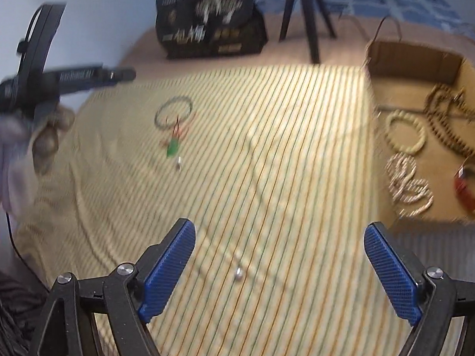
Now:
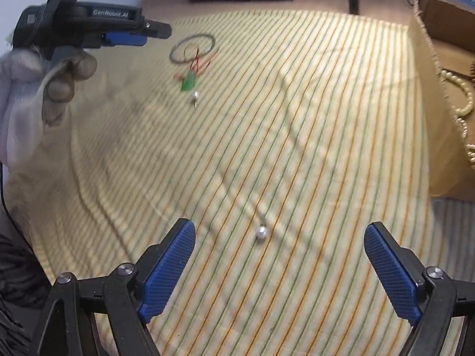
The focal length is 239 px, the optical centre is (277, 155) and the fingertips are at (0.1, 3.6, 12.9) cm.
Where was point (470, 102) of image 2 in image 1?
[422, 137]
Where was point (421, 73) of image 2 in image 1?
[372, 120]
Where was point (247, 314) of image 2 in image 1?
[233, 335]
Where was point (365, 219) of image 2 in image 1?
[319, 258]
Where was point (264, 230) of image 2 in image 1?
[240, 271]
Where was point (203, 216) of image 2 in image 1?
[194, 262]
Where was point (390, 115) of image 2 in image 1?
[342, 165]
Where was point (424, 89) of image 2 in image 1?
[374, 135]
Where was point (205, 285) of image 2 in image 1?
[200, 314]
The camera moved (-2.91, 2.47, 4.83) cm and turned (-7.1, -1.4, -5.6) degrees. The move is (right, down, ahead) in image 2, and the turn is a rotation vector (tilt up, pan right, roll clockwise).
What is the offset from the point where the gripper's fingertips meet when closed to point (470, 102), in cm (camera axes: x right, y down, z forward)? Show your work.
Match in image 1: (422, 137)
Lens distortion: too large to triangulate
Depth by eye ≈ 19.6 cm
Right of the camera ≈ 21.5 cm
Down from the camera ≈ -5.9 cm
From the fingertips = (right, down, depth) - fingertips = (21.5, -5.9, 19.6) - (0.1, 3.6, 12.9) = (21.4, -9.5, 6.7) cm
If I closed now, would that point be between the fingertips? no
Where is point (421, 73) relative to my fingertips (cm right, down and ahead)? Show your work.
Match in image 1: (372, 120)
Lens distortion: too large to triangulate
Depth by eye ≈ 21.1 cm
Right of the camera ≈ 15.4 cm
Down from the camera ≈ -8.7 cm
From the fingertips = (right, down, depth) - fingertips = (15.4, -8.7, 21.1) - (0.1, 3.6, 12.9) = (15.3, -12.3, 8.2) cm
If I closed now, would that point be between the fingertips? no
